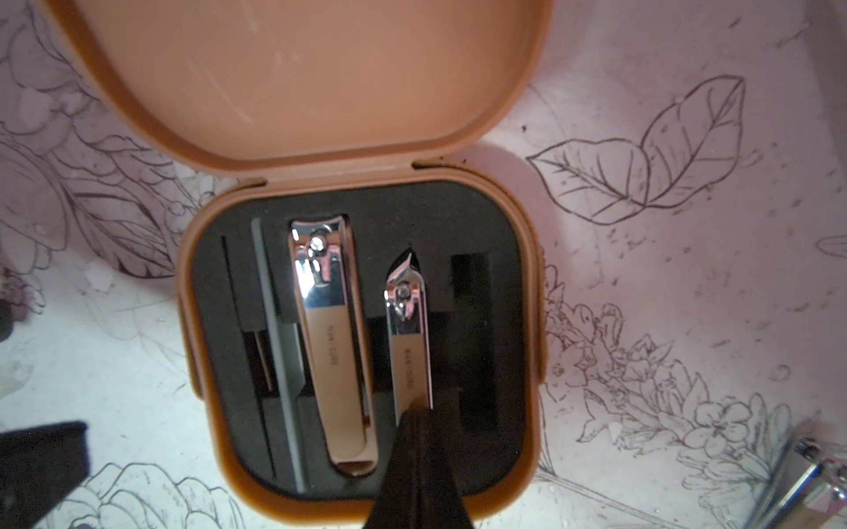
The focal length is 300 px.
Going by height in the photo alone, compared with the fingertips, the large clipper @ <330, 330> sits higher.
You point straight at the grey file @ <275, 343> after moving 4.5 cm left and 2.4 cm up.
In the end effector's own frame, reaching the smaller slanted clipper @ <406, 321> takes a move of 0.4 cm left, 3.2 cm up and 1.0 cm forward.
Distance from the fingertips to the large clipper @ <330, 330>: 4.1 cm.
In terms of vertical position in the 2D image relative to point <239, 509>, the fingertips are further up.
